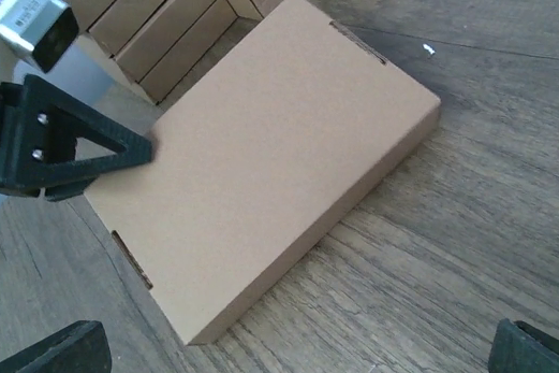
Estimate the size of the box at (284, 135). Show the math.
Physical size ≈ 19.4 cm
Opposite edges: (143, 272), (372, 51)
Apparent size = √((372 - 143)² + (272 - 51)²) = 318 px
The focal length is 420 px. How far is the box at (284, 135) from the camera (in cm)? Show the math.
Distance = focal length × physical size / apparent size = 420 × 19.4 / 318 = 25.6 cm
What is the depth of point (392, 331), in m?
0.214
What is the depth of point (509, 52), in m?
0.269
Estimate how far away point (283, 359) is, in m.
0.235
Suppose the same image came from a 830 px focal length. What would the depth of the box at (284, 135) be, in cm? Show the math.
Distance = focal length × physical size / apparent size = 830 × 19.4 / 318 = 50.6 cm
